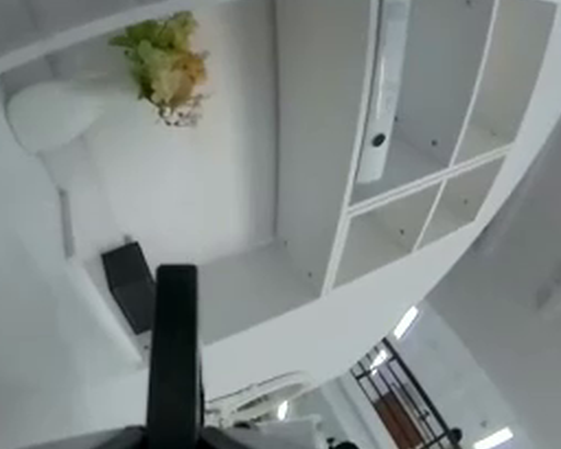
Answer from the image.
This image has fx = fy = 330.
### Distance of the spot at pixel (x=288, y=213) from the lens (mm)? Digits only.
892

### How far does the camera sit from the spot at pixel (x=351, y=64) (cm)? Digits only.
50.2

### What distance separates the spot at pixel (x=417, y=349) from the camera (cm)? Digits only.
502.1

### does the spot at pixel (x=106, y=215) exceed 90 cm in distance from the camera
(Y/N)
N.

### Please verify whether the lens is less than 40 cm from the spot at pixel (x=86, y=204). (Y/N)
N.

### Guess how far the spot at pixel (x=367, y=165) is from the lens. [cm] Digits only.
61.5

